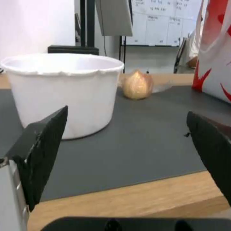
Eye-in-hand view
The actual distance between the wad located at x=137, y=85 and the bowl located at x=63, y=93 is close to 26.1 centimeters.
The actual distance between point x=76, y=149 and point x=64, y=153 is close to 2.0 centimeters.
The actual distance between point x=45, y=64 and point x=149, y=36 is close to 281.1 centimeters.
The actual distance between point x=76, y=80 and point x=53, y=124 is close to 13.1 centimeters.
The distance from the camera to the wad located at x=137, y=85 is 44.7 centimeters.
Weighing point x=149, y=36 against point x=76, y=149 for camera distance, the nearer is point x=76, y=149.
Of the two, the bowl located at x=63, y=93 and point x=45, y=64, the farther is point x=45, y=64.
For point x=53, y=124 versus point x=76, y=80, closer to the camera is point x=53, y=124.
